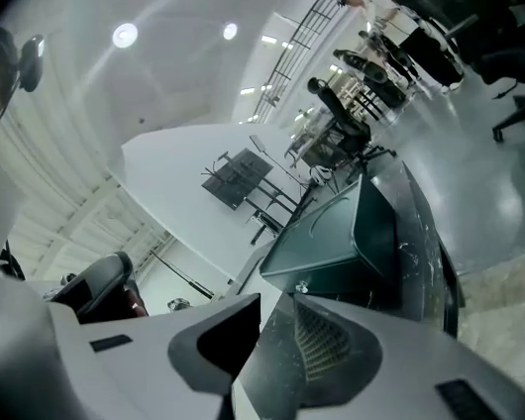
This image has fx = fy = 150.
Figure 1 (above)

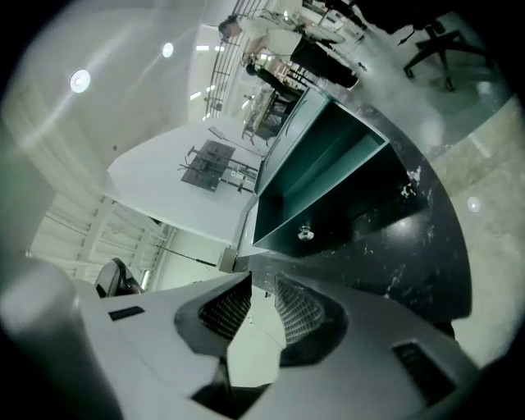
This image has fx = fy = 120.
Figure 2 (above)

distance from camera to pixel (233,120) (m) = 3.4
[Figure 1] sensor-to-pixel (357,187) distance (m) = 0.2
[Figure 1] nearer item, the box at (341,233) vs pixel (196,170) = box at (341,233)
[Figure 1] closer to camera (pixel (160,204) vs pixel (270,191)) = pixel (160,204)
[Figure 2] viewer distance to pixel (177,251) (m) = 3.4
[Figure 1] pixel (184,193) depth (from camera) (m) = 2.2
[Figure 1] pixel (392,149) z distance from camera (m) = 1.2
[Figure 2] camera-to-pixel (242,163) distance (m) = 2.4
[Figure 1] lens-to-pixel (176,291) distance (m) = 3.3
